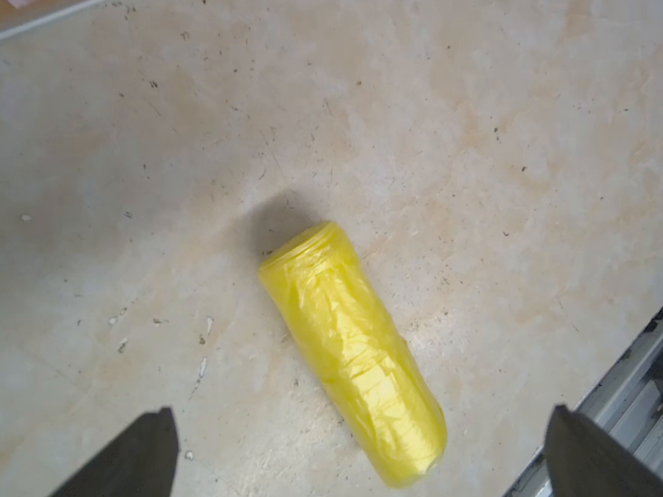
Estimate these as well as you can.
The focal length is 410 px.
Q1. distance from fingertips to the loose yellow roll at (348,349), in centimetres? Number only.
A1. 15.7

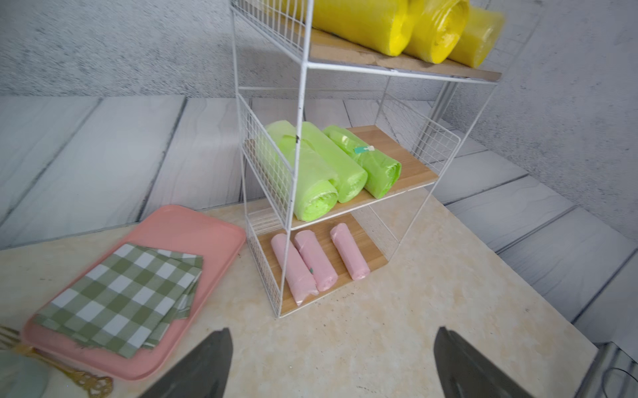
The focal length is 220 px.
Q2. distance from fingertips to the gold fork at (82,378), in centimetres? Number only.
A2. 43.5

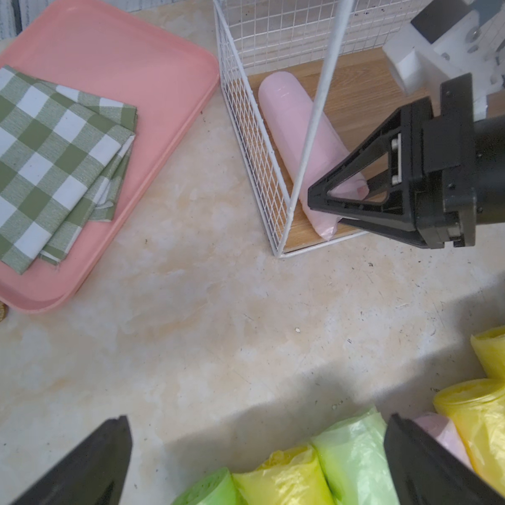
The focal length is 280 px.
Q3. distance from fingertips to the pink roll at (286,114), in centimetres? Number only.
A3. 24.3

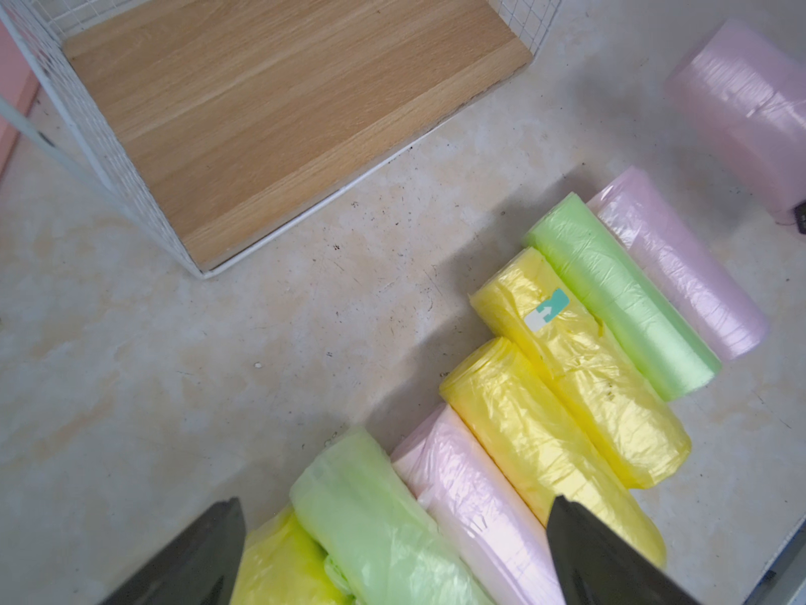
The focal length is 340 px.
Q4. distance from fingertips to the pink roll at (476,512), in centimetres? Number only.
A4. 9.7

